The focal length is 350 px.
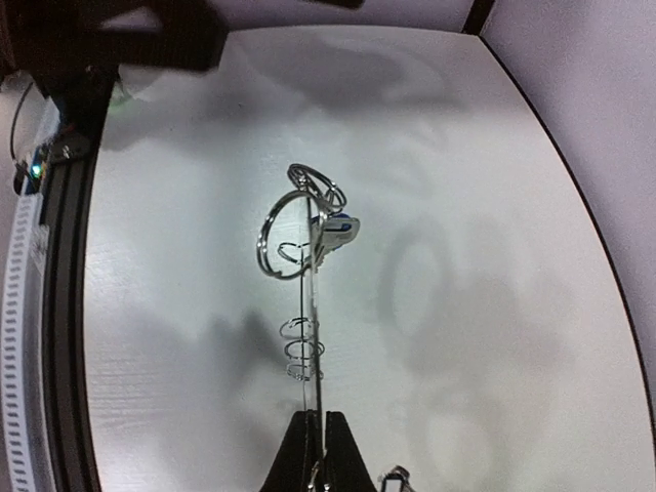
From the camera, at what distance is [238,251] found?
14.25 inches

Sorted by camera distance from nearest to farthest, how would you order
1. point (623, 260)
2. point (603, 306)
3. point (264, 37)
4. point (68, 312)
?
1. point (68, 312)
2. point (603, 306)
3. point (623, 260)
4. point (264, 37)

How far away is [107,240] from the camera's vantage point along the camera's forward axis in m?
0.353

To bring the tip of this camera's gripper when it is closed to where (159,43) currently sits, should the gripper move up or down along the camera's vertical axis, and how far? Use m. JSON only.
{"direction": "up", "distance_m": 0.102}

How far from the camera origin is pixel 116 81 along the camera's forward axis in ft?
1.507

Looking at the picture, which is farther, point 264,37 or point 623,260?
point 264,37

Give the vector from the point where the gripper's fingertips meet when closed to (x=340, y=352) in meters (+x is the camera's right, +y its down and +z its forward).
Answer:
(0.021, 0.050, 0.235)

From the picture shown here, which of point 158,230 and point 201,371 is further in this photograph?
point 158,230

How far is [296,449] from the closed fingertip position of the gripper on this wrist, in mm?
24

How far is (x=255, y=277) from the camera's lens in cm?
35.3

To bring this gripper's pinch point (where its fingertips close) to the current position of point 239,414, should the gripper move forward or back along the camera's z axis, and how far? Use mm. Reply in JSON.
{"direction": "forward", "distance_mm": 202}

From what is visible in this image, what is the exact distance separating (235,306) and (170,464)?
172mm

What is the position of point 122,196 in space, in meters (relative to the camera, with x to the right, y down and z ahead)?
(-0.238, -0.061, 0.378)

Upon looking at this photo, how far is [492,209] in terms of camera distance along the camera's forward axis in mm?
415

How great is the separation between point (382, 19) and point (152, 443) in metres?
0.797

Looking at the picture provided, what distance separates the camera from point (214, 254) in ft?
1.176

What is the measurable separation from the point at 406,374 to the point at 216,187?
0.954 ft

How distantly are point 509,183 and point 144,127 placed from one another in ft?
1.680

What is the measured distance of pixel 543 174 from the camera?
0.452 m

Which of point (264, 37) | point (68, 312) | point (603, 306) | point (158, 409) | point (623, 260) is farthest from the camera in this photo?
point (264, 37)

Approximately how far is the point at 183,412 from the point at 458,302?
303 millimetres

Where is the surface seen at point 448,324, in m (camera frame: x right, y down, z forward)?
(0.137, 0.082, 0.348)

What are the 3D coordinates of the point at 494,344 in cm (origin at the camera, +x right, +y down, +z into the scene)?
(19.2, 10.7, 34.2)

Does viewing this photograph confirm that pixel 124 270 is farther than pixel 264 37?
No

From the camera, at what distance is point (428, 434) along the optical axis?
11.82 inches

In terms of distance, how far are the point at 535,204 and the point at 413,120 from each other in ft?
0.692

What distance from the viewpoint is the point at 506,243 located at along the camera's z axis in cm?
39.6
